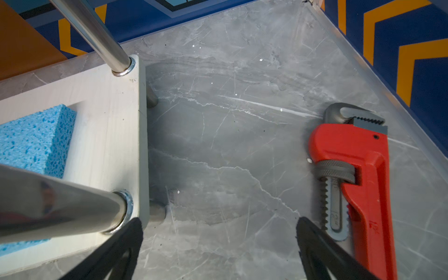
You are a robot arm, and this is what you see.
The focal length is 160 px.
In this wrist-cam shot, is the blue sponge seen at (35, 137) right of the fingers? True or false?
false
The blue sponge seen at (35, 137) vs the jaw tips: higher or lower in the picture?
higher
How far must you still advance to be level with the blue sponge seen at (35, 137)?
72 millimeters
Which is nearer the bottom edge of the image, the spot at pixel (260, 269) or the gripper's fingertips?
the spot at pixel (260, 269)
